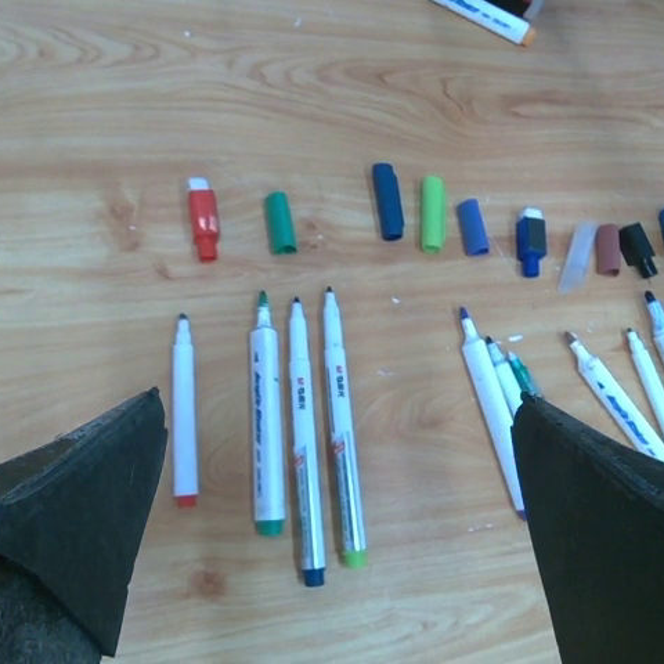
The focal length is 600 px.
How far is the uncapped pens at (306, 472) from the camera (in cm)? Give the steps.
Real size ≈ 13.0 cm
Edges: (292, 302), (316, 587)
Apparent size = √((316 - 292)² + (587 - 302)²) = 286 px
Distance from the camera = focal length · real size / apparent size = 600 · 13.0 / 286 = 27.3 cm
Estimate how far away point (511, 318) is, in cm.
32.8
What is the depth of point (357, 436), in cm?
28.7
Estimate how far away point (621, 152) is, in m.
0.386
